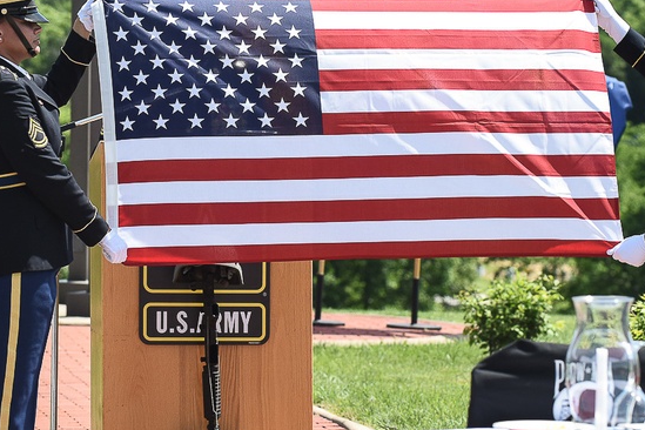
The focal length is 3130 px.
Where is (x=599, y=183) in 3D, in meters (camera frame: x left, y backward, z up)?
(-1.12, -12.66, 0.13)

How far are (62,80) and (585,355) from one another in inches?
197

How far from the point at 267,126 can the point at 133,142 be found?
1.75 ft

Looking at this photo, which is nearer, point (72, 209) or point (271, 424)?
point (72, 209)

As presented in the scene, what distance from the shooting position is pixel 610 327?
7.78 meters

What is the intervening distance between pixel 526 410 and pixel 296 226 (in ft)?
10.6

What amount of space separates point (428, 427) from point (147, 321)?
509 cm

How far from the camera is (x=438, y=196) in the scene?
12.5 metres

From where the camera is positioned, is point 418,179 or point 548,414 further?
point 418,179

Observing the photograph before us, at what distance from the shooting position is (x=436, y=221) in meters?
12.5

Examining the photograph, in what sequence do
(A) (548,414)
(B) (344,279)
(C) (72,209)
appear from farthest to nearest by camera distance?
(B) (344,279), (C) (72,209), (A) (548,414)

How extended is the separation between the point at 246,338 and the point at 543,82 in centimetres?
241

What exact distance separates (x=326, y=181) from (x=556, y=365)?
3384mm

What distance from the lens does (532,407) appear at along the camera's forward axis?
9.21 m

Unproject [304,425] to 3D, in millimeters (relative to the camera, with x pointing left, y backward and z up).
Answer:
(82, -14509, -979)

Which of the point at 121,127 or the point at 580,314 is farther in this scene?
the point at 121,127

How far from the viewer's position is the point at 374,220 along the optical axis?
40.7 feet

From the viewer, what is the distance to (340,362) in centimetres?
2600

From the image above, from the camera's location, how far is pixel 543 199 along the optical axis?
12562 mm

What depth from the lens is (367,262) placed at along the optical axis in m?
62.4

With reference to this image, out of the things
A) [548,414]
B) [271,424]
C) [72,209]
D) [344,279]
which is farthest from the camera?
[344,279]

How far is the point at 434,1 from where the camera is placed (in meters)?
13.0

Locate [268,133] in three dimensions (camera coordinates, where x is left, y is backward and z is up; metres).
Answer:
(0.21, -12.37, 0.32)
